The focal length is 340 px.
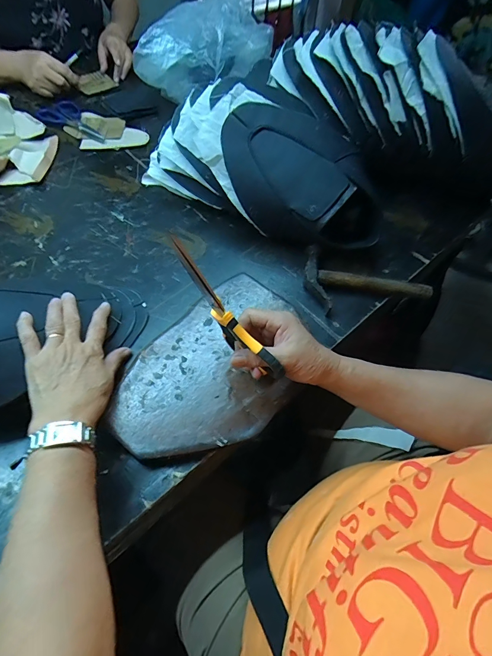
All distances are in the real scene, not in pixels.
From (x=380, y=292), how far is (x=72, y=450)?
432mm

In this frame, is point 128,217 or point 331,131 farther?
point 128,217

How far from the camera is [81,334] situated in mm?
398

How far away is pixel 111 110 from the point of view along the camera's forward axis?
0.754 metres

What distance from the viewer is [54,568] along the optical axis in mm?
237

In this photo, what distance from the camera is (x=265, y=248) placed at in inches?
21.33

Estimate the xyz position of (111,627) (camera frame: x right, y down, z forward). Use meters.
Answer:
(-0.097, 0.216, 0.244)

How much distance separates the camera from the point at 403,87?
1.656 ft

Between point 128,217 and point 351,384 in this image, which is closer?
point 351,384

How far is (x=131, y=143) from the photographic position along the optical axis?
68.3cm

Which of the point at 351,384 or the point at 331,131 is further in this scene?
the point at 331,131

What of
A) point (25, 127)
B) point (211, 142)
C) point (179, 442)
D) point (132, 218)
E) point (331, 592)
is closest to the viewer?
point (331, 592)

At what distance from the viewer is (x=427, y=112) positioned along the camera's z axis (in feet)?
1.635

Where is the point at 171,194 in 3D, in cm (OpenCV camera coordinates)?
(-13.6, -24.2, 61.2)

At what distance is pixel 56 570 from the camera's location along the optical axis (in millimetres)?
236

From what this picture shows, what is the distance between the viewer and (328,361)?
367 millimetres

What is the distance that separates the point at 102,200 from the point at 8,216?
0.155 metres

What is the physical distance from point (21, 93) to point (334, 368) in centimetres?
93.1

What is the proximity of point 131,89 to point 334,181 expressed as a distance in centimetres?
60.7

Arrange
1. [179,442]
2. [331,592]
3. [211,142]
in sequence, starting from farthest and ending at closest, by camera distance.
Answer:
[211,142] > [179,442] > [331,592]

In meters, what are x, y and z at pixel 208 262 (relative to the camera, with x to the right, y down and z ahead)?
(-0.060, -0.106, 0.546)

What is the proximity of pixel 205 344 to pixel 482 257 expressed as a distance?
141.6 cm

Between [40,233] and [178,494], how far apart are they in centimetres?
46.0
